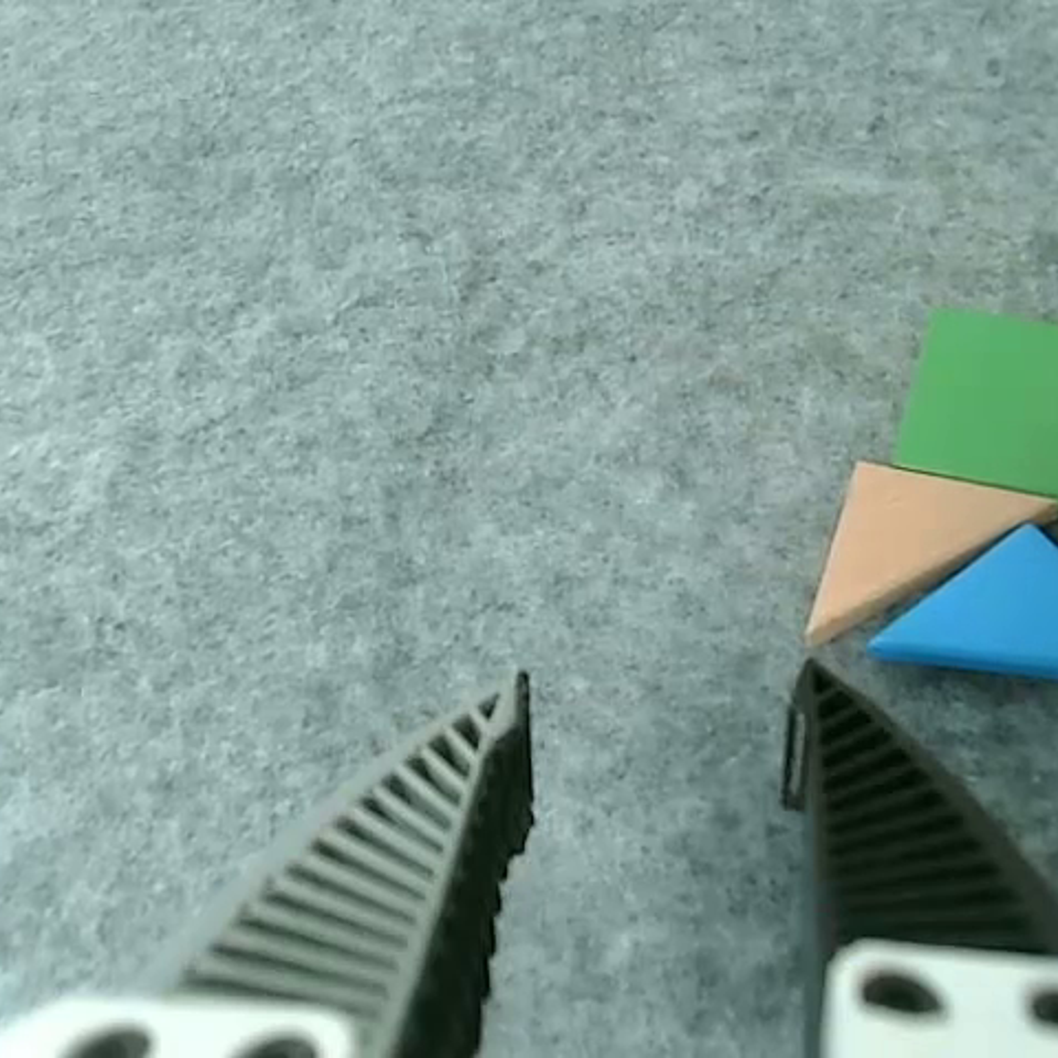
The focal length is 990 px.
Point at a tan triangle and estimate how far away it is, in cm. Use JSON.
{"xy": [911, 543], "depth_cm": 16.1}
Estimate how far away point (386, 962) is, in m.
0.08
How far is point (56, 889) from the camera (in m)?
0.18
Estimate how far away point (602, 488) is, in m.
0.19
